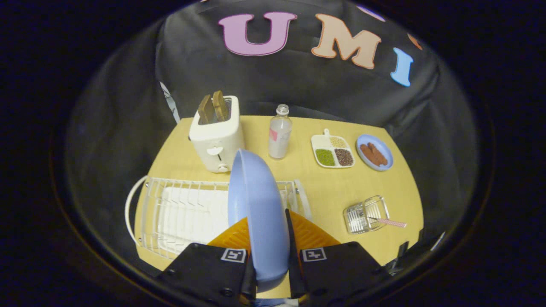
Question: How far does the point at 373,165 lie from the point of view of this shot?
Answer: Approximately 442 millimeters.

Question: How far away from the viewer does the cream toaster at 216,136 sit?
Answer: Approximately 302 millimeters.

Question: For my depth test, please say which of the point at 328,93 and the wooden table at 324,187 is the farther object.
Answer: The point at 328,93.

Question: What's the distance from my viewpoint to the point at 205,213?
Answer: Approximately 311 millimeters.

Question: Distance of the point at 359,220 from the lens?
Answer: Approximately 274 millimeters.

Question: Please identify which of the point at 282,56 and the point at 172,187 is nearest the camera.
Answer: The point at 172,187.

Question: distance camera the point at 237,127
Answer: Approximately 323 millimeters.

